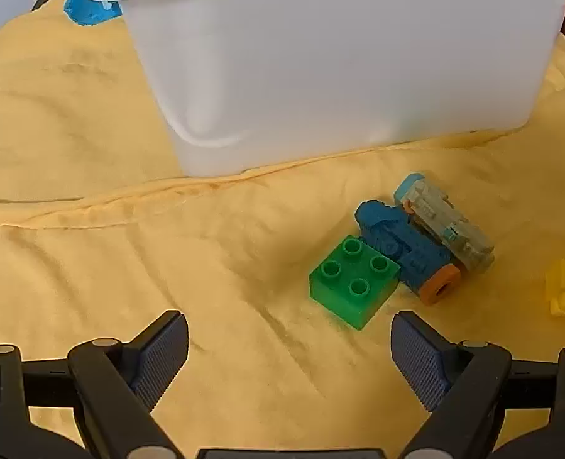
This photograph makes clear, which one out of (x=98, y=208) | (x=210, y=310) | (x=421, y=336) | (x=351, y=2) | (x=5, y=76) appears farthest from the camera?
(x=5, y=76)

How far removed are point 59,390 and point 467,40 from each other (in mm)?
216

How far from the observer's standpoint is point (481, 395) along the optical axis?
0.08m

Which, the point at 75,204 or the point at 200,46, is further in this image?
the point at 75,204

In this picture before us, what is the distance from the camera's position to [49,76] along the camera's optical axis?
335 mm

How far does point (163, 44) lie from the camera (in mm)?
180

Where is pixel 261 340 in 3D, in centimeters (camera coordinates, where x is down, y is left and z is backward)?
(4.6, 0.9, -19.2)

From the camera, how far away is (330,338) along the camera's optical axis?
0.19 m

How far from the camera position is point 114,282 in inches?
8.42

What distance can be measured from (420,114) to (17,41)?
0.39 meters

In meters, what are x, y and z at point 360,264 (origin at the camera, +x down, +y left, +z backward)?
(0.015, -0.033, -0.195)

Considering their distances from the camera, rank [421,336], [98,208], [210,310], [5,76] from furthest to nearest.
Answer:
[5,76] → [98,208] → [210,310] → [421,336]

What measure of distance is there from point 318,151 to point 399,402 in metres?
0.13

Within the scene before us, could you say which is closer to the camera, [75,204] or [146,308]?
[146,308]

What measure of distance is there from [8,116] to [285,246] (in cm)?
25.0

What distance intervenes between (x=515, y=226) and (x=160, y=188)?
7.32 inches

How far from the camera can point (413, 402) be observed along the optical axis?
17.0 cm

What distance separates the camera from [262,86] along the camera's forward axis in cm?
20.5

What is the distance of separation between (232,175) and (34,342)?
133 millimetres

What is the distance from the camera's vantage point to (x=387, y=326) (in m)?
0.19

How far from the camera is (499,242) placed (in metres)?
0.21

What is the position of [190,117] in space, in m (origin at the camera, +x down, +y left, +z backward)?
(-0.052, 0.043, -0.213)

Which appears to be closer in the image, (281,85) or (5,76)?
(281,85)
